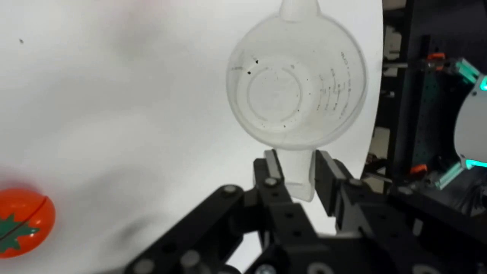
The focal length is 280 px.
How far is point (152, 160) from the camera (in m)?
0.325
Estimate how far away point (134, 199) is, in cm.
32.4
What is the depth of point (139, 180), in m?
0.322
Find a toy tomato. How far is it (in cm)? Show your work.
Location: (27, 212)
Endpoints: (27, 190), (27, 252)
Apparent size = 252 - 190 = 62 px
True size: about 5.5 cm
Distance from the camera = focal length * true size / apparent size = 280 * 5.5 / 62 = 24.8 cm
